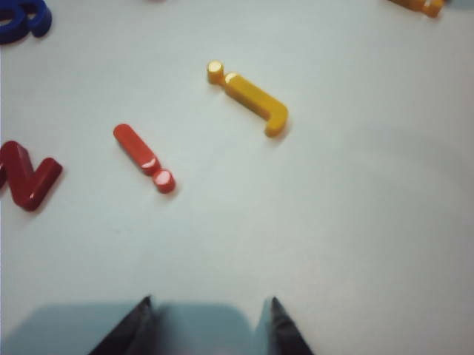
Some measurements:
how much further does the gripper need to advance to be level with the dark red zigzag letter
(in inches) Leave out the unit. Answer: 1.4
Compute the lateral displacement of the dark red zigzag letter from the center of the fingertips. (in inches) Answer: left 2.6
